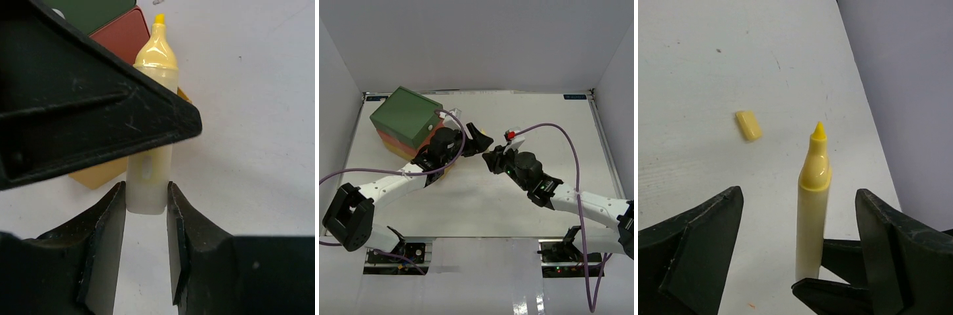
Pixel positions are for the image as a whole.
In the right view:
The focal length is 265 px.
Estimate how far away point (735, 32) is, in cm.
39.8
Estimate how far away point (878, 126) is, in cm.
71.2
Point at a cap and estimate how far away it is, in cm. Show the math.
Location: (749, 125)
Edge pixels: (742, 111), (756, 139)
Apparent size = sqrt((756 - 742)^2 + (139 - 111)^2) = 31 px
Real size: about 4.2 cm
Depth = focal length * real size / apparent size = 265 * 4.2 / 31 = 35.9 cm
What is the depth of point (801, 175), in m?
0.115
